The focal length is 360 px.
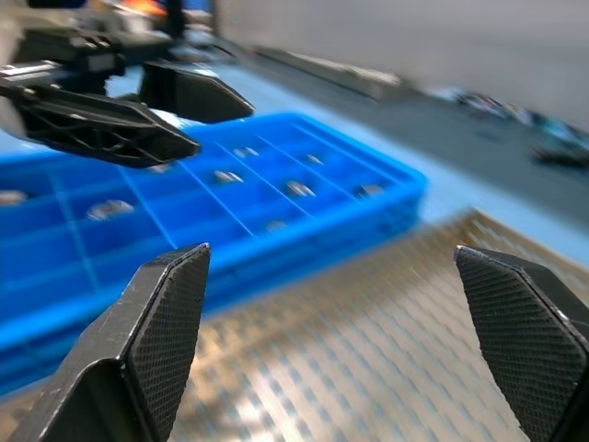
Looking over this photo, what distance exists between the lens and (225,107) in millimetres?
231

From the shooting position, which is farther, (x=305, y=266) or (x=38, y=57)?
(x=305, y=266)

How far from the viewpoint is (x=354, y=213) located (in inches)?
11.22

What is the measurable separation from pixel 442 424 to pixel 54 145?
0.260 m

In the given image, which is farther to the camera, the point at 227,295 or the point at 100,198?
the point at 100,198

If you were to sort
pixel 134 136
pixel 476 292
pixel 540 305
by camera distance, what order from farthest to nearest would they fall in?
pixel 134 136, pixel 476 292, pixel 540 305

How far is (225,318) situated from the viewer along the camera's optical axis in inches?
9.88

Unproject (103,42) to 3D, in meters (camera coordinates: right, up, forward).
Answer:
(-0.111, 0.107, 0.216)

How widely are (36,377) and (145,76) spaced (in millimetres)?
183

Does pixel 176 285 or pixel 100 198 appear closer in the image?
pixel 176 285

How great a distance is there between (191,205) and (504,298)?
0.276 m

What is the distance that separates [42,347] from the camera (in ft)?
0.602

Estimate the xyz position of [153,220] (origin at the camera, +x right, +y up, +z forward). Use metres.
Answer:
(-0.112, 0.000, 0.300)

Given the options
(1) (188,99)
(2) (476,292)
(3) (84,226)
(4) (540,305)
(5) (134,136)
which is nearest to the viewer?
(4) (540,305)

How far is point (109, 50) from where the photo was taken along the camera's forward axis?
21.9cm

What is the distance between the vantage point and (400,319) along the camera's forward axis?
0.893ft

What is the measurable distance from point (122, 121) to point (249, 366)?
0.162 m

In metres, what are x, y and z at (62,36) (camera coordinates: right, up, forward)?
(-0.123, 0.100, 0.195)

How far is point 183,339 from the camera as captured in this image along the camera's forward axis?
0.080m

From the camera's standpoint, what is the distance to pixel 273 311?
0.855 feet

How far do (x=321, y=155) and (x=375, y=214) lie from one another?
0.500ft

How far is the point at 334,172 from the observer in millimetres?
398

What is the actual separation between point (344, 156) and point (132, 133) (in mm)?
274
